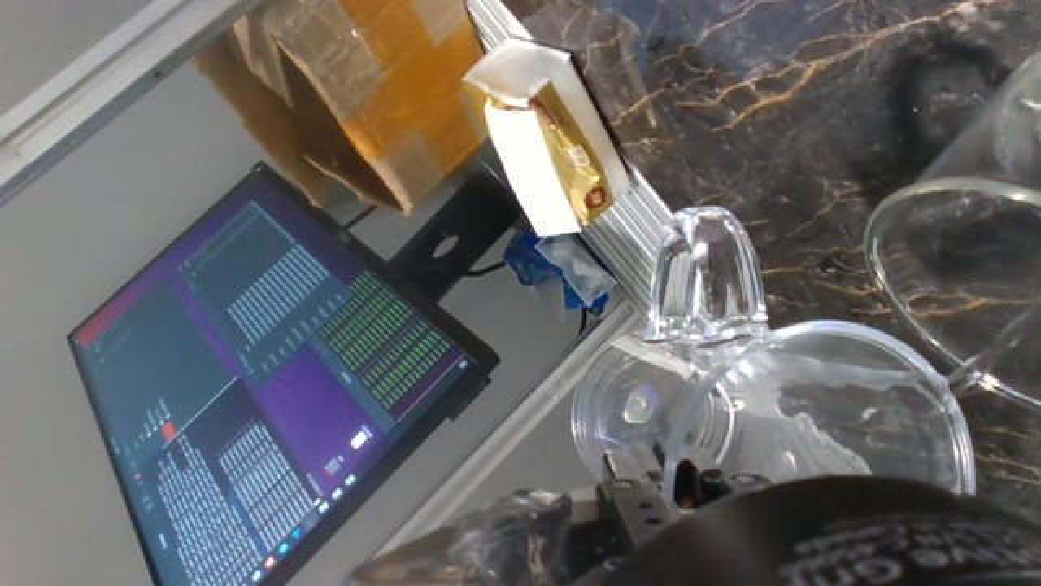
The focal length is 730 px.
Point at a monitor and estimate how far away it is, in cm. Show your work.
Position in the image: (277, 367)
Endpoints: (128, 506), (378, 259)
Size in pixels = sqrt((378 - 128)**2 + (506 - 259)**2) = 351 px
Actual size ~ 31.8 cm
Depth = focal length * actual size / size in pixels = 730 * 31.8 / 351 = 66.1 cm
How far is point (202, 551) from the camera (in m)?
0.598
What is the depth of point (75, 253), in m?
0.894
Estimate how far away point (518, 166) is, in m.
0.538
